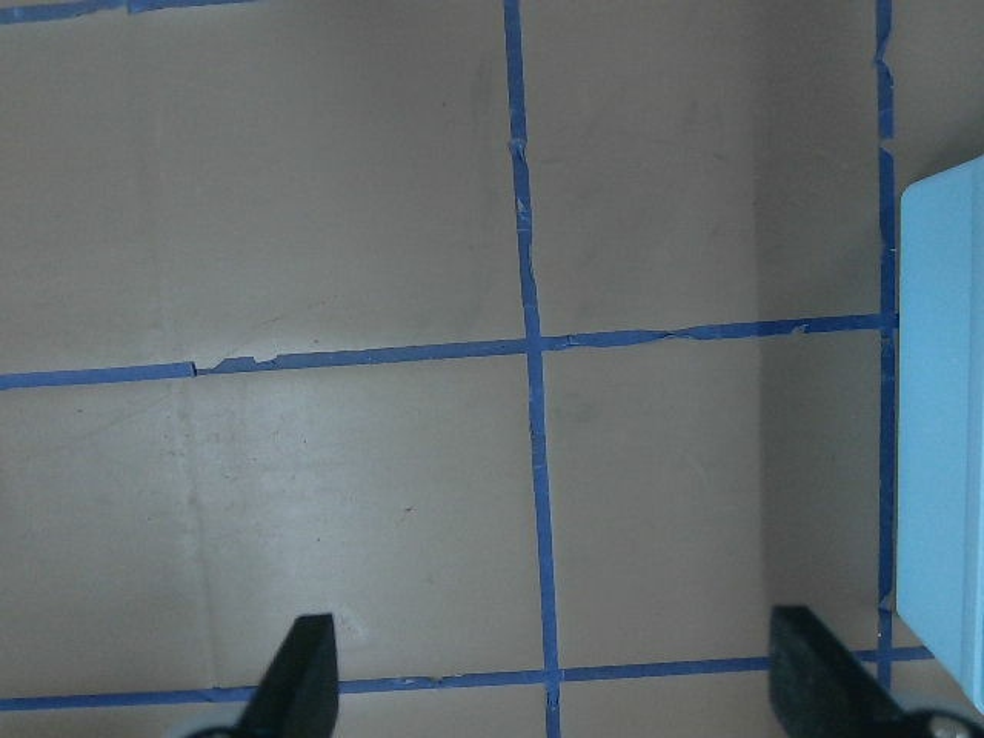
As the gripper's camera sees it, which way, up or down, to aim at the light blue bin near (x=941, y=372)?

Up

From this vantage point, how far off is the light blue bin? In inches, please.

Around 17.1 inches

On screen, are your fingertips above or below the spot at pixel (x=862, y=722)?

Above

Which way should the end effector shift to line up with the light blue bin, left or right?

Right

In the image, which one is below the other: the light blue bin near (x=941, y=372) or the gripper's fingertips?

The gripper's fingertips

